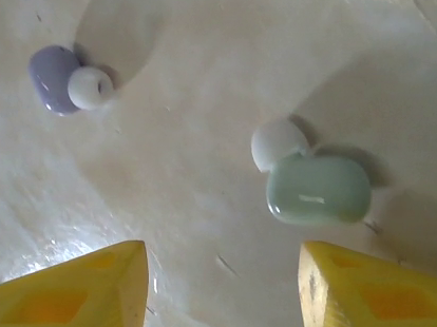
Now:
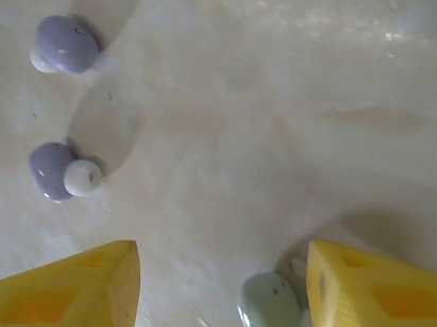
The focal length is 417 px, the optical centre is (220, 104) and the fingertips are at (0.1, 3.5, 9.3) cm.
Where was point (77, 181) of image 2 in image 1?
[84, 92]
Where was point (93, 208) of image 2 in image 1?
[101, 127]
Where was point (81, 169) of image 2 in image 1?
[89, 76]
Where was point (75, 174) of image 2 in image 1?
[81, 82]
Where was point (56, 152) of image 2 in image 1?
[61, 57]
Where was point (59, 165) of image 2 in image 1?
[64, 72]
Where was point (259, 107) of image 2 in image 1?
out of view
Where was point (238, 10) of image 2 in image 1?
out of view
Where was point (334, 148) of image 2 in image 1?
[412, 46]
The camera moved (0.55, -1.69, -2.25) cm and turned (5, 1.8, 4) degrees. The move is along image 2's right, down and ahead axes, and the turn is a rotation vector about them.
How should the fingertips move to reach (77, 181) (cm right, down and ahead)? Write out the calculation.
Match in image 1: (84, 92)
Lens distortion: small
With the camera's turn undone = (84, 92) rotated by (-5, -1.8, -4) degrees = (70, 139)
Shift in y = 139 - 181 = -42 px
Pixels from centre = 139 - 104 = 35 px
Depth = (focal length × move down - pixels from centre × move ahead) / shift = (417 × (-1.69) - 35 × (-2.25)) / (-42) = (-704.73 - (-78.75)) / (-42) = -625.98 / (-42) = 14.9 cm
Right of the camera = (x - centre x) × depth / focal length = (77 - 220) × 14.9 / 417 = -5.1 cm
Down from the camera = (y - centre y) × depth / focal length = (181 - 104) × 14.9 / 417 = 2.8 cm
Offset = (right, down, depth) - fingertips = (-5.1, 2.8, 14.9) - (0.1, 3.5, 9.3) = (-5.2, -0.7, 5.6) cm
Would the fingertips close on that exact spot? no
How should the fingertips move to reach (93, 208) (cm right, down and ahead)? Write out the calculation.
Match in image 1: (101, 127)
Lens distortion: small
With the camera's turn undone = (101, 127) rotated by (-5, -1.8, -4) degrees = (89, 173)
Shift in y = 173 - 208 = -35 px
Pixels from centre = 173 - 104 = 69 px
Depth = (focal length × move down - pixels from centre × move ahead) / shift = (417 × (-1.69) - 69 × (-2.25)) / (-35) = (-704.73 - (-155.25)) / (-35) = -549.48 / (-35) = 15.7 cm
Right of the camera = (x - centre x) × depth / focal length = (93 - 220) × 15.7 / 417 = -4.8 cm
Down from the camera = (y - centre y) × depth / focal length = (208 - 104) × 15.7 / 417 = 3.9 cm
Offset = (right, down, depth) - fingertips = (-4.8, 3.9, 15.7) - (0.1, 3.5, 9.3) = (-4.9, 0.4, 6.4) cm
Would the fingertips close on that exact spot? no
